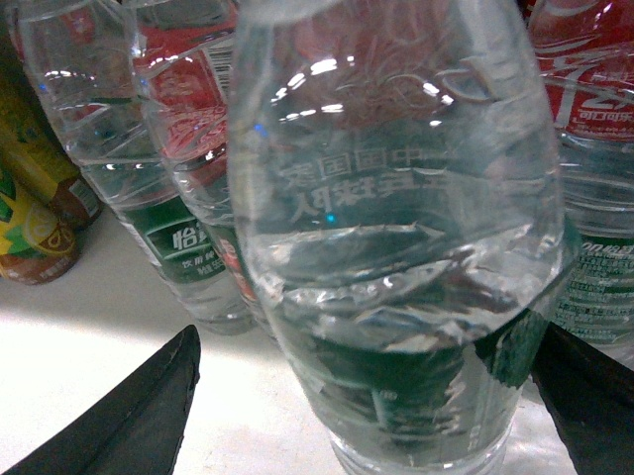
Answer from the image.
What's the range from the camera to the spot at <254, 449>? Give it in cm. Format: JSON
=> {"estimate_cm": 20.7}
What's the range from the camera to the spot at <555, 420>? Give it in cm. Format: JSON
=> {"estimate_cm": 8.9}
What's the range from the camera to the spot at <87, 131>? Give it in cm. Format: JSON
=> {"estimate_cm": 16.4}
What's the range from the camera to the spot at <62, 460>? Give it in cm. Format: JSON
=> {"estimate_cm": 6.0}
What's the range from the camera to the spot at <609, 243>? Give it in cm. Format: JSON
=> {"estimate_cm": 11.3}
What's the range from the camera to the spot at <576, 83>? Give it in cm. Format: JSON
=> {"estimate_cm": 10.0}
